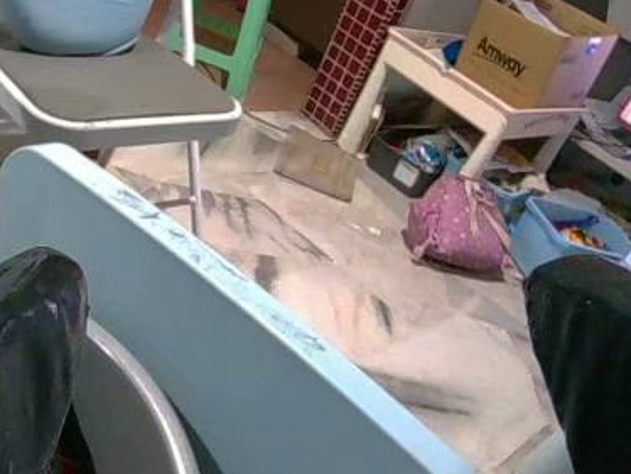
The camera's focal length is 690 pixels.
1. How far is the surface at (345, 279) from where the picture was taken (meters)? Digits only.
1.579
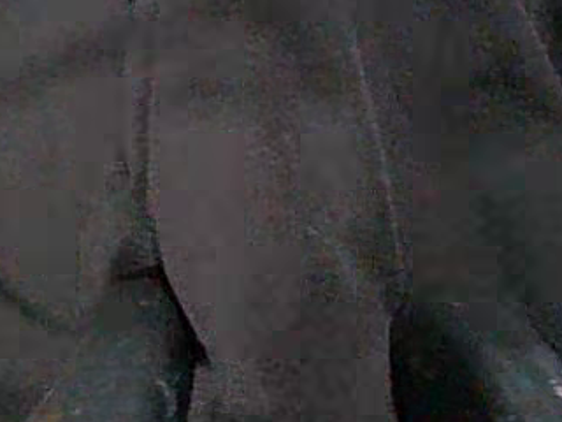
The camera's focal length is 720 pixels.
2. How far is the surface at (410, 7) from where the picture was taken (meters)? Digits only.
0.122
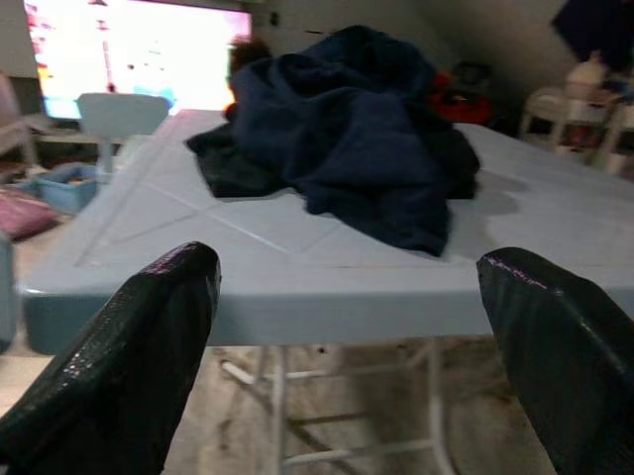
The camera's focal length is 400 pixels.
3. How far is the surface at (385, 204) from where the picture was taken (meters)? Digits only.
0.343
